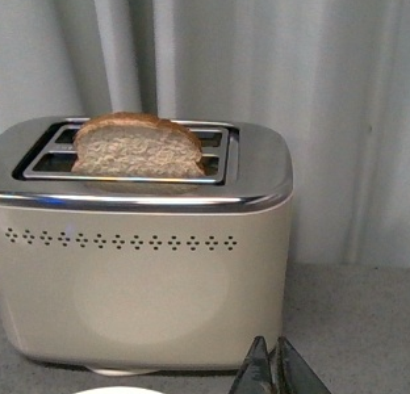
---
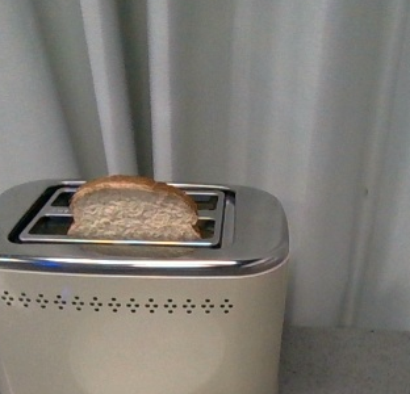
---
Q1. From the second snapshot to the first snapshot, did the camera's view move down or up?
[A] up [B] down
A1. B

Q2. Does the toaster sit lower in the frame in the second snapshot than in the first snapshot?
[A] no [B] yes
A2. B

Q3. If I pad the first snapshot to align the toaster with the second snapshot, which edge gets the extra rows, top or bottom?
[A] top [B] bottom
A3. A

